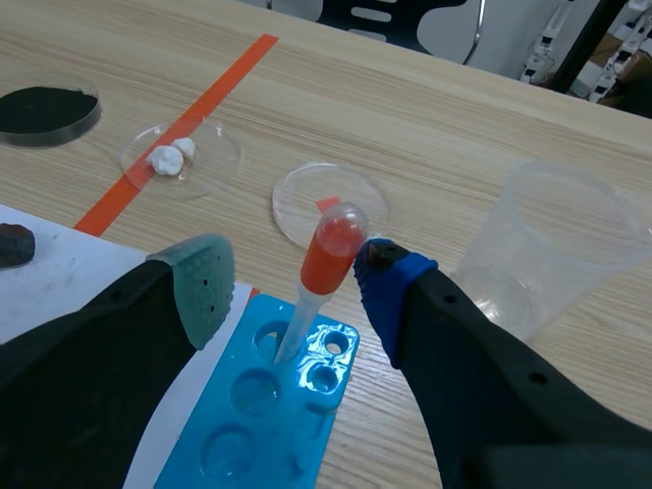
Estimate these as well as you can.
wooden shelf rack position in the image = not in view
depth to the blue test tube rack at (255, 408) (cm) = 15
depth order the surface at (186, 40) vs the dropper - farther = surface at (186, 40)
